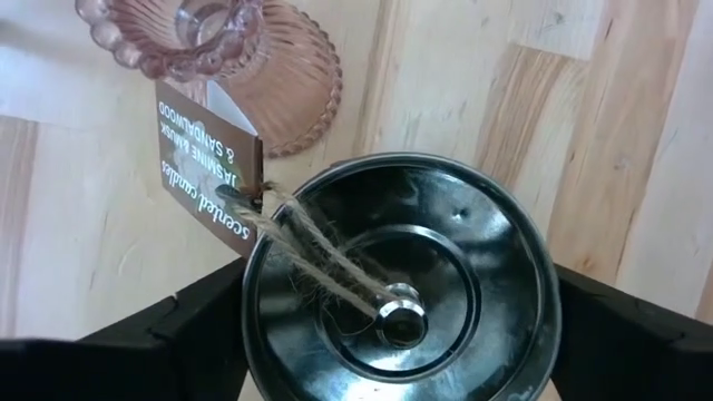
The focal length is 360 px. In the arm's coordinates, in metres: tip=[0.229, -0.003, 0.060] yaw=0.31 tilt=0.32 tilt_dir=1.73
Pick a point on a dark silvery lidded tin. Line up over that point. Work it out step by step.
Dark silvery lidded tin: pixel (401, 277)
Where the gripper would land: (392, 266)
Error right in the picture ≈ -0.002 m
Error up in the picture ≈ 0.002 m
Picture right, in the arm's axes = (cos(yaw), sin(yaw)) = (cos(0.31), sin(0.31)) = (0.952, 0.305)
Picture up, in the arm's axes = (-sin(yaw), cos(yaw)) = (-0.305, 0.952)
Move = error right · picture right + error up · picture up = -0.002 · (0.952, 0.305) + 0.002 · (-0.305, 0.952) = (-0.003, 0.001) m
Target = tip + move = (0.229, -0.003) + (-0.003, 0.001) = (0.226, -0.002) m
Length of the move = √((-0.003)² + 0.001²) = 0.003 m
Lined up already (within 0.02 m)? 0.003 < 0.02, so yes
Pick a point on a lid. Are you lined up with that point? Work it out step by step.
Lid: pixel (259, 292)
Where the gripper would land: (392, 266)
Error right in the picture ≈ -0.034 m
Error up in the picture ≈ -0.001 m
Picture right, in the arm's axes = (cos(yaw), sin(yaw)) = (cos(0.31), sin(0.31)) = (0.952, 0.305)
Picture up, in the arm's axes = (-sin(yaw), cos(yaw)) = (-0.305, 0.952)
Move = error right · picture right + error up · picture up = -0.034 · (0.952, 0.305) + (-0.001) · (-0.305, 0.952) = (-0.032, -0.011) m
Target = tip + move = (0.229, -0.003) + (-0.032, -0.011) = (0.197, -0.014) m
Length of the move = √((-0.032)² + (-0.011)²) = 0.034 m
Lined up (within 0.02 m)? 0.034 ≥ 0.02, so no
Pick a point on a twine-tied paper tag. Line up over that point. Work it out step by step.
Twine-tied paper tag: pixel (206, 167)
Where the gripper would land: (392, 266)
Error right in the picture ≈ -0.052 m
Error up in the picture ≈ 0.029 m
Picture right, in the arm's axes = (cos(yaw), sin(yaw)) = (cos(0.31), sin(0.31)) = (0.952, 0.305)
Picture up, in the arm's axes = (-sin(yaw), cos(yaw)) = (-0.305, 0.952)
Move = error right · picture right + error up · picture up = -0.052 · (0.952, 0.305) + 0.029 · (-0.305, 0.952) = (-0.058, 0.012) m
Target = tip + move = (0.229, -0.003) + (-0.058, 0.012) = (0.171, 0.009) m
Length of the move = √((-0.058)² + 0.012²) = 0.059 m
Lined up already (within 0.02 m)? 0.059 ≥ 0.02, so no
